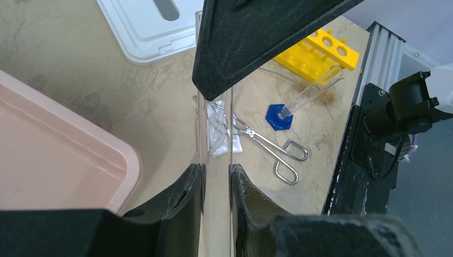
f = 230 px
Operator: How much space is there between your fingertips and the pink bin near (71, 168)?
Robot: The fingertips are 28.4 centimeters from the pink bin.
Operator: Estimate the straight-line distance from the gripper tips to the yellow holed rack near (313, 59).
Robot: 43.3 centimeters, roughly.
